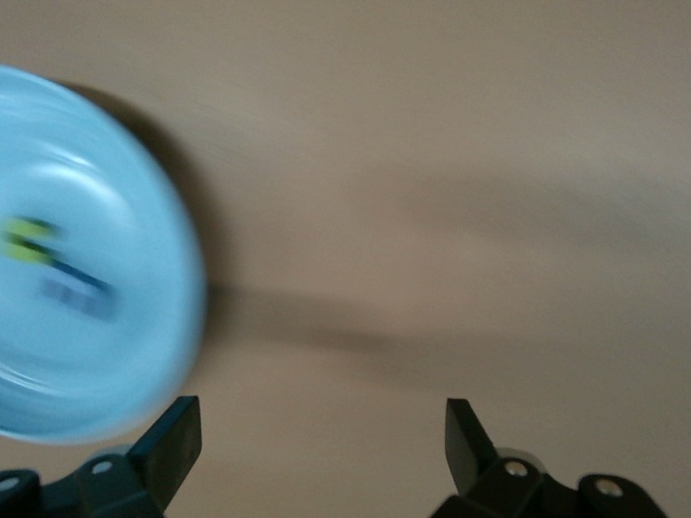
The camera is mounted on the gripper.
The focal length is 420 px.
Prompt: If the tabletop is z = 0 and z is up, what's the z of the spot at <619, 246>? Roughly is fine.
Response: approx. 0mm

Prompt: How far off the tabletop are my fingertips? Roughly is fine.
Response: approx. 72mm

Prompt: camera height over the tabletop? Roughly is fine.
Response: approx. 216mm

